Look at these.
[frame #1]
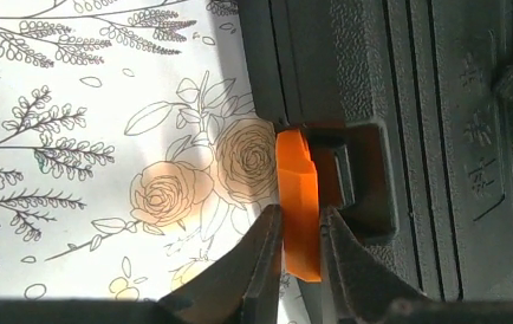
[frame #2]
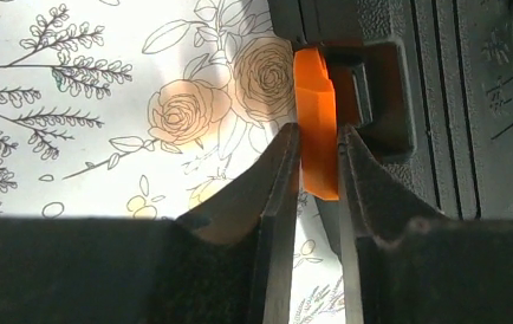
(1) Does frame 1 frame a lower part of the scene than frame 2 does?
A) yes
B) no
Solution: B
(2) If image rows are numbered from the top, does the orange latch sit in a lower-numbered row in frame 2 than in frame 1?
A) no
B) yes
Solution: B
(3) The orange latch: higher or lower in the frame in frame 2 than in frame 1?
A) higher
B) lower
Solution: A
